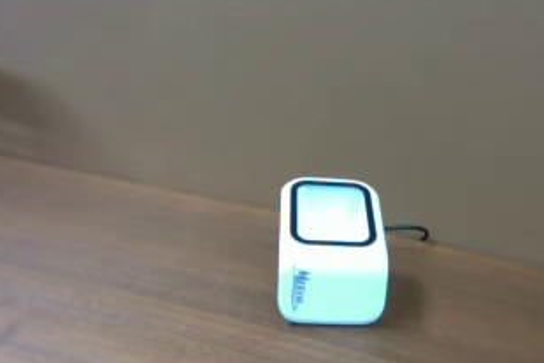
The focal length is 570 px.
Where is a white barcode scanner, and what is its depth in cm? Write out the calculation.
Location: (332, 284)
Endpoints: (279, 249), (386, 253)
Size in pixels = sqrt((386 - 279)^2 + (253 - 249)^2) = 107 px
Physical size ≈ 8.7 cm
Depth = focal length * physical size / size in pixels = 570 * 8.7 / 107 = 46.3 cm
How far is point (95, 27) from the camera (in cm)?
66.8
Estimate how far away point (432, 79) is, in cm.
57.7
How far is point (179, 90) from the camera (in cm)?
66.8
